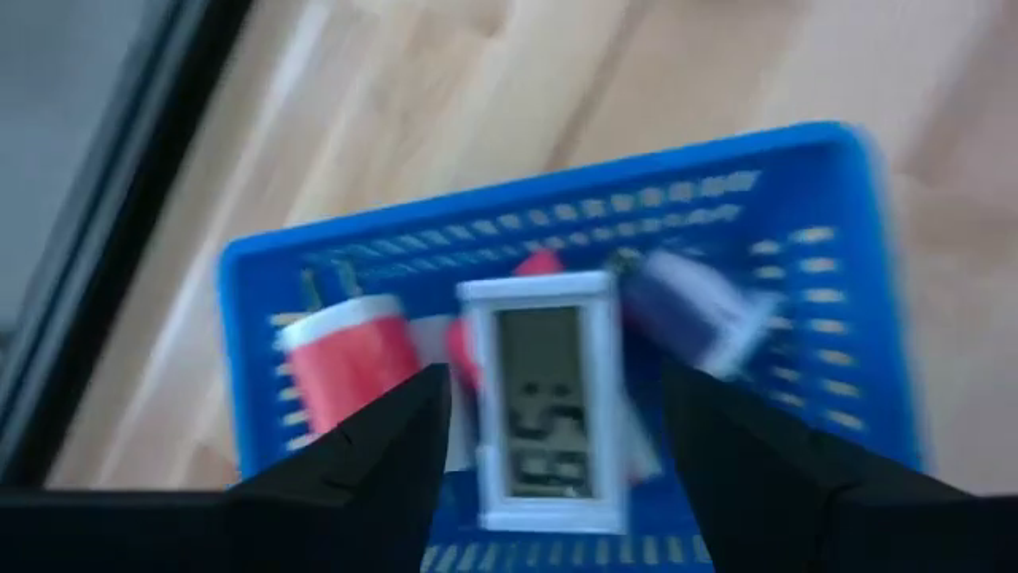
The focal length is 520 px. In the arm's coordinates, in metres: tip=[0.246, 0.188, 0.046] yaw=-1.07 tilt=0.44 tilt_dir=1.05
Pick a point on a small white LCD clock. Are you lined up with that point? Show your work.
Small white LCD clock: at (541, 397)
Going straight down, the gripper lands at: (568, 375)
Gap right in the picture ≈ -0.006 m
Gap up in the picture ≈ -0.006 m
Picture right, in the arm's axes = (cos(yaw), sin(yaw)) = (cos(-1.07), sin(-1.07)) = (0.480, -0.877)
Picture up, in the arm's axes = (-sin(yaw), cos(yaw)) = (0.877, 0.480)
Move = gap right × picture right + gap up × picture up = -0.006 × (0.480, -0.877) + (-0.006) × (0.877, 0.480) = (-0.008, 0.002) m
Goal = tip + move = (0.246, 0.188) + (-0.008, 0.002) = (0.238, 0.190) m
Length of the move = √((-0.008)² + 0.002²) = 0.008 m
Lined up (within 0.02 m)? 0.008 < 0.02, so yes
